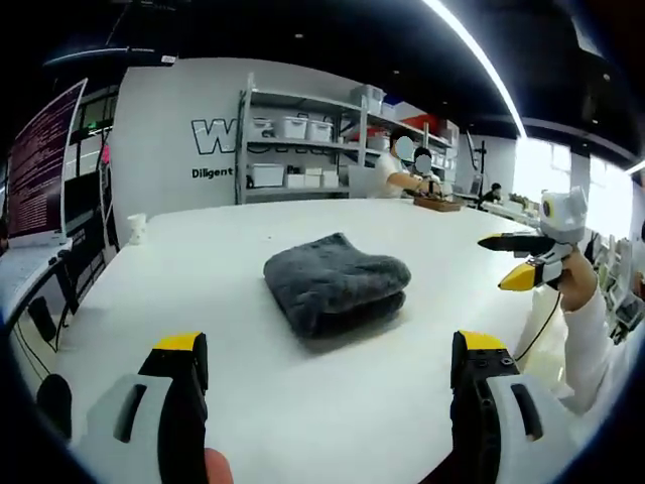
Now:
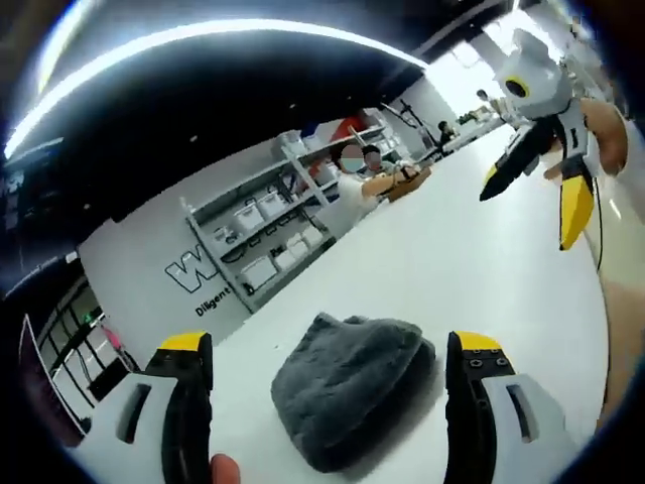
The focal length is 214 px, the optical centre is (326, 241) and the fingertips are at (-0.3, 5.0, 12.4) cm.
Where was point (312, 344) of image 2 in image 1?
[325, 247]
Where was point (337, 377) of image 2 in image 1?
[350, 271]
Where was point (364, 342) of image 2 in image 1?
[378, 261]
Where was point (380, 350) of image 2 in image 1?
[387, 271]
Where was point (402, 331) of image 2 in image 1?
[404, 271]
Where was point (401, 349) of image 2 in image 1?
[398, 280]
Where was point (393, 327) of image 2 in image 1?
[402, 264]
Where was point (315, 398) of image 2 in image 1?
[332, 275]
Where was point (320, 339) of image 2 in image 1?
[334, 248]
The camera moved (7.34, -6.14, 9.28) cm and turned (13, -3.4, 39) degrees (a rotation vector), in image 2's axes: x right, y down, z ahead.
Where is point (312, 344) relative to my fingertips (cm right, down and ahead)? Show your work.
Match in image 1: (325, 247)
Lens distortion: too large to triangulate
Estimated depth: about 26.9 cm
Right of the camera: about -1.9 cm
Down from the camera: about 14.1 cm
Offset = (right, down, depth) - fingertips = (-1.9, 14.1, 26.9) - (-0.3, 5.0, 12.4) = (-1.6, 9.1, 14.5) cm
Between the fingers? no
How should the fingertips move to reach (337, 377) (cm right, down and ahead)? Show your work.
Match in image 1: (350, 271)
Lens distortion: too large to triangulate
Estimated depth: about 16.2 cm
Right of the camera: about 0.9 cm
Down from the camera: about 12.1 cm
Offset = (right, down, depth) - fingertips = (0.9, 12.1, 16.2) - (-0.3, 5.0, 12.4) = (1.2, 7.1, 3.8) cm
Between the fingers? no
